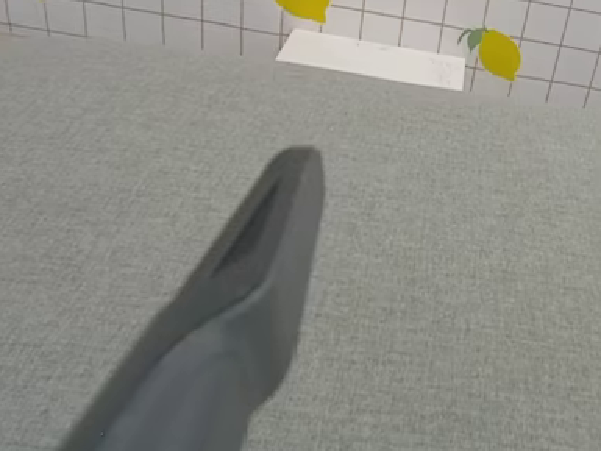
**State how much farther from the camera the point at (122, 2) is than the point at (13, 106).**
0.579 m

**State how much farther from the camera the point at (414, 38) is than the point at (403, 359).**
0.654 m

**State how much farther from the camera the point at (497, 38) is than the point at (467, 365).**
0.631 m

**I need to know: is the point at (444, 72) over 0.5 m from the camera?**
yes

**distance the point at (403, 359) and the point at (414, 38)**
0.718 m

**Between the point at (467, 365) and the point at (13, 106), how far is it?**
0.263 m

